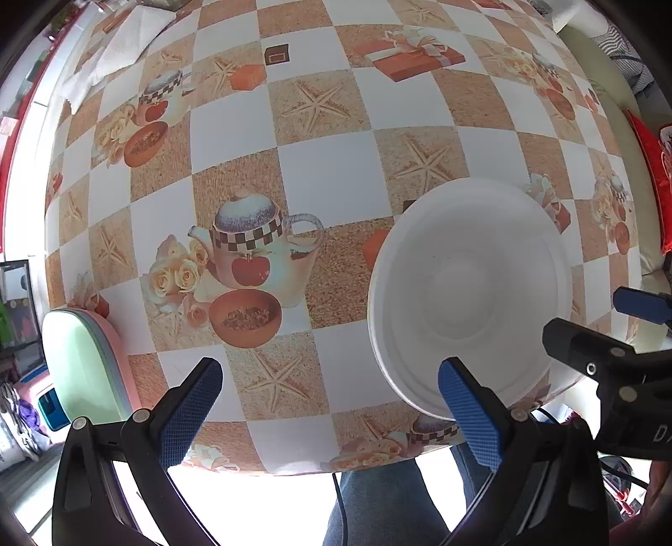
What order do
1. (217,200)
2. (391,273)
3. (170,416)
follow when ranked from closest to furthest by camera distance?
(170,416) → (391,273) → (217,200)

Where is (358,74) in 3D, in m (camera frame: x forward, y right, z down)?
(0.149, 0.021, -0.164)

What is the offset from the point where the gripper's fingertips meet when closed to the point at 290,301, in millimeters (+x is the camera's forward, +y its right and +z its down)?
(39, -26, -26)

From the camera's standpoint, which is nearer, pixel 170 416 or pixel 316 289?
pixel 170 416

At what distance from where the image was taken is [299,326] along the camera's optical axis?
171mm

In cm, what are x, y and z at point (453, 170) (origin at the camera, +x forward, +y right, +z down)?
(15.7, 8.8, -8.5)

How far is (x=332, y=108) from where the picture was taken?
153 mm

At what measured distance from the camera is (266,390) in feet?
0.576

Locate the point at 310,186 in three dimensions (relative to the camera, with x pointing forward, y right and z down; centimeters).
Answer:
(16.1, -1.3, -6.7)

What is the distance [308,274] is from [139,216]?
150mm

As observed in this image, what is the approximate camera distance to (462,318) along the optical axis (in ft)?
0.542

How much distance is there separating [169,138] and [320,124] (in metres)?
0.125

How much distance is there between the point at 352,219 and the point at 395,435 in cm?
16.5

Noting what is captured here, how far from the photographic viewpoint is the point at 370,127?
0.155 meters

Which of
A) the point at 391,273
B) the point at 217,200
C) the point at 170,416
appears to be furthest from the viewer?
the point at 217,200

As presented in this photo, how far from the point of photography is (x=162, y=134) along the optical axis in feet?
0.509

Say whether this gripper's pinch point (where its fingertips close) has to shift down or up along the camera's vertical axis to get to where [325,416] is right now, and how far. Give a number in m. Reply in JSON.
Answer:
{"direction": "down", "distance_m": 0.059}

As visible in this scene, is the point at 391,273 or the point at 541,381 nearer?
the point at 391,273

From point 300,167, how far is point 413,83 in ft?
0.386

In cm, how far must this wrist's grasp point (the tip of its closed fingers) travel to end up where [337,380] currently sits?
5.3

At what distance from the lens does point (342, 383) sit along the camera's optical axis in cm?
17.4

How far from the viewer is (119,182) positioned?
16.0 cm

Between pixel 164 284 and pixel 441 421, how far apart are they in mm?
242

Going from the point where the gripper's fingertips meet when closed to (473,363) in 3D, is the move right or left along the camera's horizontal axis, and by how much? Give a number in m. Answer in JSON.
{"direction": "right", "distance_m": 0.100}

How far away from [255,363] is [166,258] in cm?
10.4

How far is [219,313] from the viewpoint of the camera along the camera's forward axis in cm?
17.1
